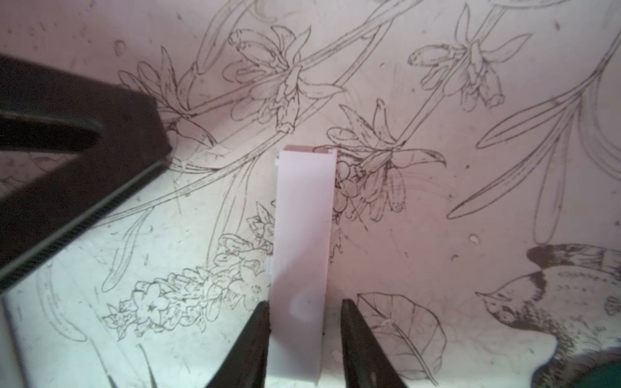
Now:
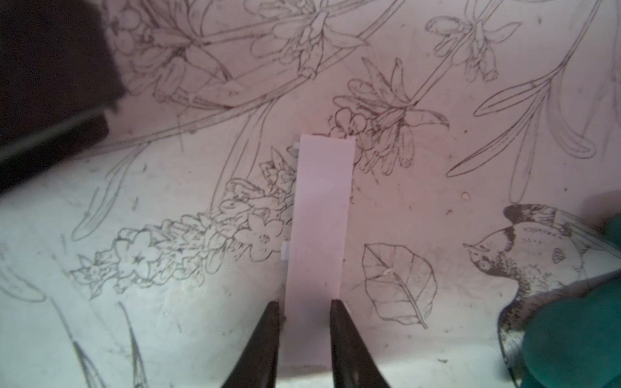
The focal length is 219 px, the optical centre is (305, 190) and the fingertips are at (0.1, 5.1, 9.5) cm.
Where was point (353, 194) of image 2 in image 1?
[341, 243]
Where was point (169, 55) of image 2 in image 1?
[164, 130]
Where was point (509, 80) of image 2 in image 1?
[521, 102]
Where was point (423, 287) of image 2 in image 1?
[429, 340]
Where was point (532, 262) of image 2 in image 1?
[574, 313]
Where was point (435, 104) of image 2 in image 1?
[427, 141]
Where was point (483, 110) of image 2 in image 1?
[488, 140]
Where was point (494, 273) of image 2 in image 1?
[521, 326]
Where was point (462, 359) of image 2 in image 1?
out of view
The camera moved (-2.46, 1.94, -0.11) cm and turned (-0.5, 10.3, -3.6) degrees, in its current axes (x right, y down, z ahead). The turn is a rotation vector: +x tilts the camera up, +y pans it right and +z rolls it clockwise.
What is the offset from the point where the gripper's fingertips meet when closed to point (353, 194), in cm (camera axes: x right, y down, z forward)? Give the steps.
Same point in image 1: (341, 243)
Lens distortion: small
Corrected for the turn = (341, 243) rotated by (0.5, -10.3, 3.6) degrees = (298, 241)
Shift in x = 298 - 353 = -55 px
Pixels from centre = 298 - 305 = -7 px
Depth = (focal length * move right - pixels from centre * move ahead) / shift = (219 * (-2.46) - (-7) * (-0.11)) / (-55) = (-538.74 - 0.77) / (-55) = -539.51 / (-55) = 9.8 cm
Right of the camera = (x - centre x) * depth / focal length = (353 - 305) * 9.8 / 219 = 2.1 cm
Down from the camera = (y - centre y) * depth / focal length = (194 - 190) * 9.8 / 219 = 0.2 cm
From the fingertips = (right, down, depth) - fingertips = (2.1, 0.2, 9.8) - (0.1, 5.1, 9.5) = (2.0, -4.9, 0.3) cm
Between the fingers? no
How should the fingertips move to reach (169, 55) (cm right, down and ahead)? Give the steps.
Same point in image 1: (164, 130)
Lens distortion: small
Corrected for the turn = (164, 130) rotated by (0.5, -10.3, 3.6) degrees = (105, 107)
Shift in x = 105 - 169 = -64 px
Pixels from centre = 105 - 305 = -200 px
Depth = (focal length * move right - pixels from centre * move ahead) / shift = (219 * (-2.46) - (-200) * (-0.11)) / (-64) = (-538.74 - 22) / (-64) = -560.74 / (-64) = 8.8 cm
Right of the camera: about -5.4 cm
Down from the camera: about -5.0 cm
From the fingertips = (right, down, depth) - fingertips = (-5.4, -5.0, 8.8) - (0.1, 5.1, 9.5) = (-5.5, -10.1, -0.7) cm
Between the fingers? no
